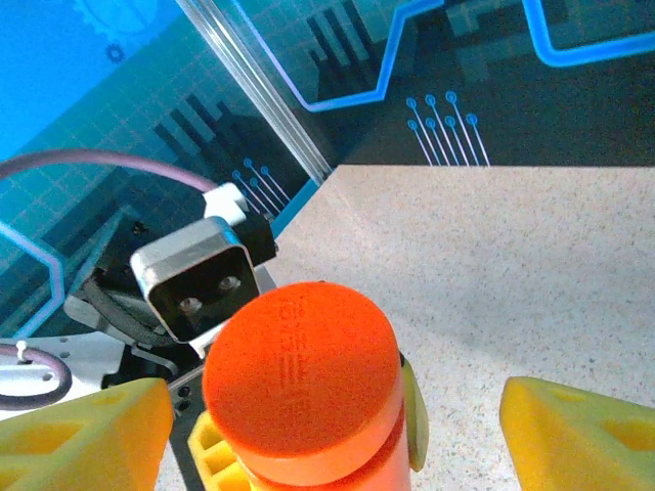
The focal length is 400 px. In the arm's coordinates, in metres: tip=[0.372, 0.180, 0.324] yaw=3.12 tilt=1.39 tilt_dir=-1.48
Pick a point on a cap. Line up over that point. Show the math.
Cap: at (300, 380)
Where the gripper would land: (334, 398)
Error right in the picture ≈ -0.004 m
Error up in the picture ≈ 0.002 m
Picture right, in the arm's axes = (cos(yaw), sin(yaw)) = (cos(3.12), sin(3.12)) = (-1.000, 0.022)
Picture up, in the arm's axes = (-sin(yaw), cos(yaw)) = (-0.022, -1.000)
Move = error right × picture right + error up × picture up = -0.004 × (-1.000, 0.022) + 0.002 × (-0.022, -1.000) = (0.004, -0.002) m
Goal = tip + move = (0.372, 0.180) + (0.004, -0.002) = (0.376, 0.178) m
Distance to move = √(0.004² + (-0.002)²) = 0.004 m
Lined up already (within 0.02 m)? 0.004 < 0.02, so yes
